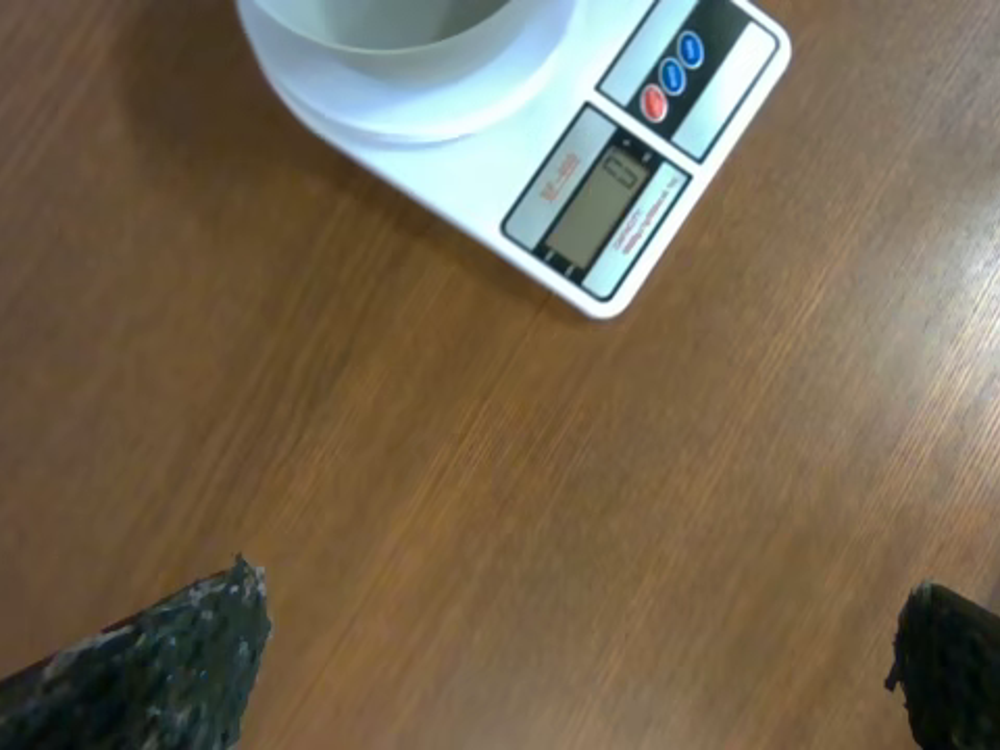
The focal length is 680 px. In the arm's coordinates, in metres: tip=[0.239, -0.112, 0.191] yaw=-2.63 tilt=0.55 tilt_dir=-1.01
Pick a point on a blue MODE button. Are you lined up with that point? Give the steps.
Blue MODE button: at (690, 42)
Where the gripper would land: (601, 496)
Offset right in the picture ≈ 0.037 m
Offset up in the picture ≈ 0.194 m
Picture right, in the arm's axes = (cos(yaw), sin(yaw)) = (cos(-2.63), sin(-2.63)) = (-0.872, -0.490)
Picture up, in the arm's axes = (-sin(yaw), cos(yaw)) = (0.490, -0.872)
Move = offset right × picture right + offset up × picture up = 0.037 × (-0.872, -0.490) + 0.194 × (0.490, -0.872) = (0.063, -0.187) m
New position = tip + move = (0.239, -0.112) + (0.063, -0.187) = (0.302, -0.299) m
Length of the move = √(0.063² + (-0.187)²) = 0.197 m
Lined up (within 0.02 m)? 0.197 ≥ 0.02, so no
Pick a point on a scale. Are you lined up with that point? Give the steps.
Scale: at (561, 146)
Where the gripper would land: (601, 496)
Offset right in the picture ≈ -0.018 m
Offset up in the picture ≈ 0.145 m
Picture right, in the arm's axes = (cos(yaw), sin(yaw)) = (cos(-2.63), sin(-2.63)) = (-0.872, -0.490)
Picture up, in the arm's axes = (-sin(yaw), cos(yaw)) = (0.490, -0.872)
Move = offset right × picture right + offset up × picture up = -0.018 × (-0.872, -0.490) + 0.145 × (0.490, -0.872) = (0.087, -0.118) m
New position = tip + move = (0.239, -0.112) + (0.087, -0.118) = (0.326, -0.230) m
Length of the move = √(0.087² + (-0.118)²) = 0.147 m
Lined up (within 0.02 m)? 0.147 ≥ 0.02, so no
